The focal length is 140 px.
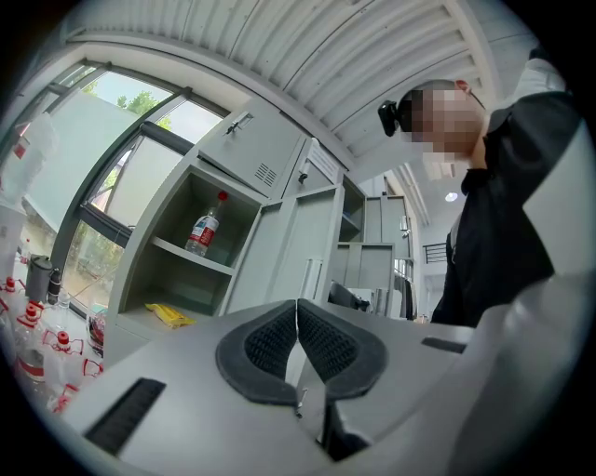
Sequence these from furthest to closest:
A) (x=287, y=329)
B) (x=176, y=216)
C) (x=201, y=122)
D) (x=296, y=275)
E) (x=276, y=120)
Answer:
(x=201, y=122) > (x=276, y=120) > (x=176, y=216) > (x=296, y=275) > (x=287, y=329)

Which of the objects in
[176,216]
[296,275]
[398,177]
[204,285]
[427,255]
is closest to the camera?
[296,275]

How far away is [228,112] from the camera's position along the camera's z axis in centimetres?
115.9

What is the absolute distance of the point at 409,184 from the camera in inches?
147.24

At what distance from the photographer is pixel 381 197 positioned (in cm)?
83.0

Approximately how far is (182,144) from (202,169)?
3.370ft

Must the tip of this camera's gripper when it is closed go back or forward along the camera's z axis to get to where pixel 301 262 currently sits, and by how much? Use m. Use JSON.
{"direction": "forward", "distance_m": 0.153}

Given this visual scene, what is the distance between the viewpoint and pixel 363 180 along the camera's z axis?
1691 mm

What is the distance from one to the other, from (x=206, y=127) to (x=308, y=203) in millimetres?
1554

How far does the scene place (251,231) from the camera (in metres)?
0.39

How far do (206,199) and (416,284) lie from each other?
573.7 centimetres

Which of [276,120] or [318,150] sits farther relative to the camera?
[318,150]

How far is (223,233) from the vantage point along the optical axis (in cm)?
69.8

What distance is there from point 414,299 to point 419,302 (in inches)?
116.39

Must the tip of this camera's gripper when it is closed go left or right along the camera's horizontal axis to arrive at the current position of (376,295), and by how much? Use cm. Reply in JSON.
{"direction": "right", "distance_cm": 24.2}

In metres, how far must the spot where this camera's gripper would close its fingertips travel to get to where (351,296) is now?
0.15

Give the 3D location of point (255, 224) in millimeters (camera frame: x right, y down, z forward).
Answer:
(-122, -31, 400)

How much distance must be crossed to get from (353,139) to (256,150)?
5.385ft

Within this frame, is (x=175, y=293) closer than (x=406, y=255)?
Yes

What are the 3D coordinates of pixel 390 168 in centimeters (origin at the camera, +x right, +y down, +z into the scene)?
(110.3, -78.7, 139.2)

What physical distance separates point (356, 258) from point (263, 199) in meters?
0.38

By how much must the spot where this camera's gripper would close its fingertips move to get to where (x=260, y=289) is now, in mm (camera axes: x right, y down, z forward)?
(-87, 63, 172)

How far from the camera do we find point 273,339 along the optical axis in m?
0.08

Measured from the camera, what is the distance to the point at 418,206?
4.34 meters

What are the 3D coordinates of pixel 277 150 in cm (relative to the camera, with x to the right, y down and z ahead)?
(-7.8, -32.7, 48.7)

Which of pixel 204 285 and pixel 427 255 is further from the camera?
pixel 427 255

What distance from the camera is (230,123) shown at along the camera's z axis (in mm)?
369
